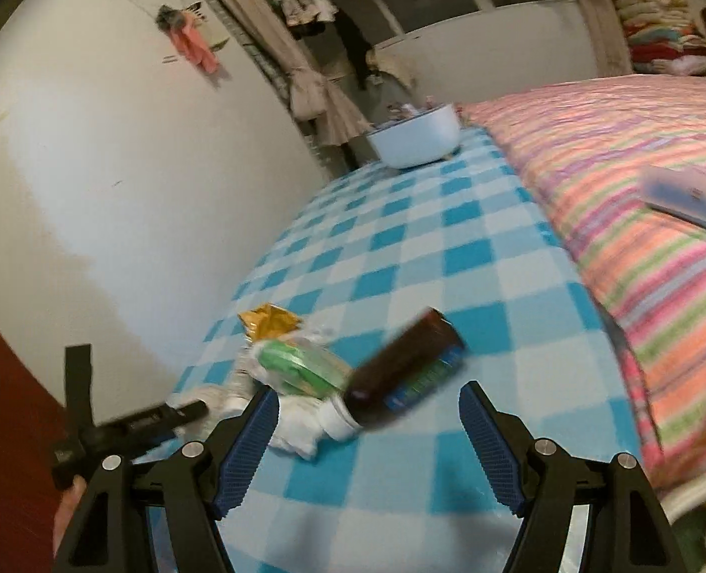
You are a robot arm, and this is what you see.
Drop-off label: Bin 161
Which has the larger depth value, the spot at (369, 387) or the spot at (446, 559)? The farther one is the spot at (369, 387).
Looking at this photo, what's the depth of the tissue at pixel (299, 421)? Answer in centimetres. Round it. The camera is 20 centimetres from the tissue at pixel (299, 421).
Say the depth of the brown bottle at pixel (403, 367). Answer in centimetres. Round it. Around 19 centimetres.
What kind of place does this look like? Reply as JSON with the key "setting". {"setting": "an indoor room in a home, with a bed or similar padded surface and hanging clothes"}
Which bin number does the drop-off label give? Bin 161
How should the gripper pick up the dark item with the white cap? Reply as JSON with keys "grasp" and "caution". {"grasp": "close the fingers across the middle of its body", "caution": "grip gently and keep the cap from being knocked loose"}
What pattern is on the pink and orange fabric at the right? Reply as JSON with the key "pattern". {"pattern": "stripes"}
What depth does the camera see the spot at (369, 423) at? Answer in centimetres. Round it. I'd estimate 21 centimetres.
